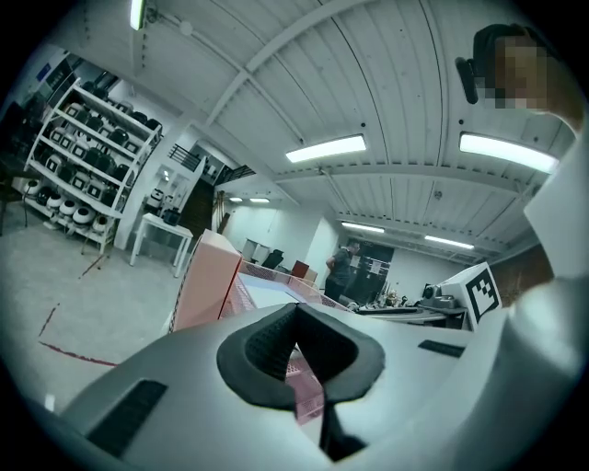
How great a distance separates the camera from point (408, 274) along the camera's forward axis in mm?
3858

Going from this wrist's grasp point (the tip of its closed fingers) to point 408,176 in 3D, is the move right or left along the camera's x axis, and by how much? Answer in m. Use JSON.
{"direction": "right", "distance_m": 1.626}

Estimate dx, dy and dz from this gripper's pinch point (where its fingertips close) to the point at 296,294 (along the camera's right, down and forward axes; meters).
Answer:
(-0.002, 0.136, 0.305)

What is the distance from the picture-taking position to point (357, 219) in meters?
3.88

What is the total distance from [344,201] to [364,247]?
2.36 meters

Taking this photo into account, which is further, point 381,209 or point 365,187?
point 381,209

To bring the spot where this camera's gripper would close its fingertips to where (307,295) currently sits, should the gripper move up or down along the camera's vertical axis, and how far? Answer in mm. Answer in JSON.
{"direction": "down", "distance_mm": 138}

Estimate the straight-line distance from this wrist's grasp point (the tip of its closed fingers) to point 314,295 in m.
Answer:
0.33

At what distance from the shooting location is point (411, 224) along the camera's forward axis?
2.96m

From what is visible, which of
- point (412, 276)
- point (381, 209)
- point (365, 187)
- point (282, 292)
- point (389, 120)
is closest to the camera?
point (282, 292)

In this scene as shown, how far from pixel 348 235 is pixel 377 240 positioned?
3.441 feet

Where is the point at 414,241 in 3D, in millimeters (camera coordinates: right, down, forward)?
(3599, 204, 3423)

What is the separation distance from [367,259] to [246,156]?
16.332ft

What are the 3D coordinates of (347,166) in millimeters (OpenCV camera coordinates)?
(929, -1204, 2234)

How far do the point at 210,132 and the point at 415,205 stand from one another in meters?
4.44

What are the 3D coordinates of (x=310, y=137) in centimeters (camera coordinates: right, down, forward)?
(25.0, -156.0, 195.1)

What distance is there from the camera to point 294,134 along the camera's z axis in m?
2.01

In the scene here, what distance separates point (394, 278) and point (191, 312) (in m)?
5.45

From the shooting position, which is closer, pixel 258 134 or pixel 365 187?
pixel 258 134

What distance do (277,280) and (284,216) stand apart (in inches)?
162.33

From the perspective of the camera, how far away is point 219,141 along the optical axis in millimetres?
2325

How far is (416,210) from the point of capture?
95.48 inches

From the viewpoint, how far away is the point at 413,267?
380.9cm

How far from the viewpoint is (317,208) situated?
3.97 metres

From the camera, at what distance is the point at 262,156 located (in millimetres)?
2912

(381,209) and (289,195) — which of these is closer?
(381,209)

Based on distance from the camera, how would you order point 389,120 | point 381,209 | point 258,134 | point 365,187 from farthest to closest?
point 381,209
point 365,187
point 258,134
point 389,120
